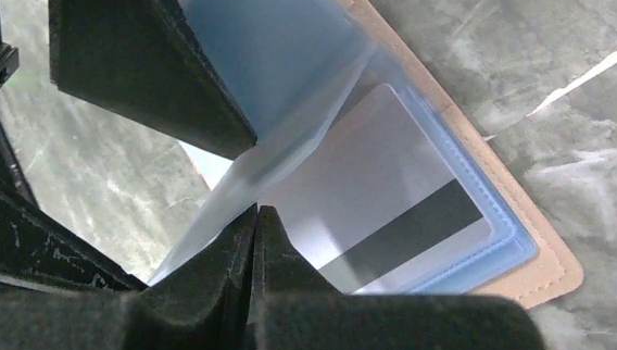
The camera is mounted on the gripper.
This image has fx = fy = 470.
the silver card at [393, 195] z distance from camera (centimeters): 15.9
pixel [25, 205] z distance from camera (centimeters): 8.9
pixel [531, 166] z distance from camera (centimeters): 13.3
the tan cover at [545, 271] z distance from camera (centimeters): 13.5
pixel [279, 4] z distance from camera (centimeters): 15.7
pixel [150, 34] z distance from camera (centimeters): 13.8
